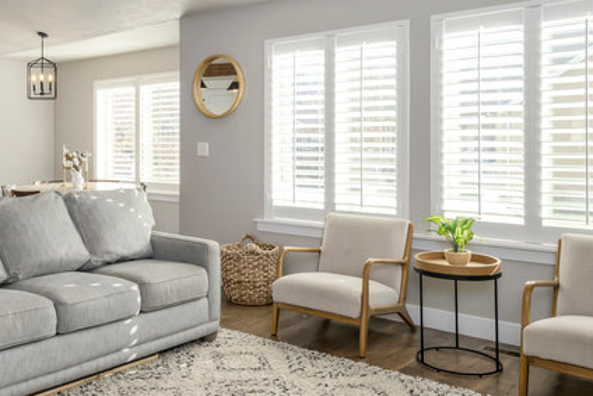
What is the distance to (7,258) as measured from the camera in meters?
3.36

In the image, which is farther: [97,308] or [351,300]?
[351,300]

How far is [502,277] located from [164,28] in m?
4.21

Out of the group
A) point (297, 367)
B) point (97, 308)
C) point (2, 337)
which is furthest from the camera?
point (297, 367)

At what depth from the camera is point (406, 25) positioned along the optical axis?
479cm

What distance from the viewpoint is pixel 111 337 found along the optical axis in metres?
3.39

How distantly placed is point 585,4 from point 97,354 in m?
3.59

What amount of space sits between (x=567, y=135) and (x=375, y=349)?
1792 mm

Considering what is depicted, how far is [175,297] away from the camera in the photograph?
382 cm

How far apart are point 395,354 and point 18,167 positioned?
675 centimetres

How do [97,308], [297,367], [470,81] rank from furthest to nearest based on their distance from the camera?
[470,81] > [297,367] > [97,308]

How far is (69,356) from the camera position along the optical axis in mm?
3133

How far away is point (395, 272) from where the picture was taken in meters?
4.56

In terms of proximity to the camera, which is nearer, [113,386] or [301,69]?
[113,386]

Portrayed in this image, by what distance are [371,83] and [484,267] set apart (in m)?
1.62

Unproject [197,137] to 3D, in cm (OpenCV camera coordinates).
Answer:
(-97, -58, 589)

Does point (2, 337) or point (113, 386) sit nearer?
point (2, 337)

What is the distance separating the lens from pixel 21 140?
28.9 feet

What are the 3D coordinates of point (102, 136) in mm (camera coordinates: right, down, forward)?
(-2859, -907, 8701)

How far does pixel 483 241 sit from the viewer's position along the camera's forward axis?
4.64 meters

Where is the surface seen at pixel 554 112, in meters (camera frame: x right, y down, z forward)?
(1.54, -0.55, 4.35)

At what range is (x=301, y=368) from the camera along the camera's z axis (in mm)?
3808

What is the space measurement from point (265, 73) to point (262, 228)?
136 centimetres
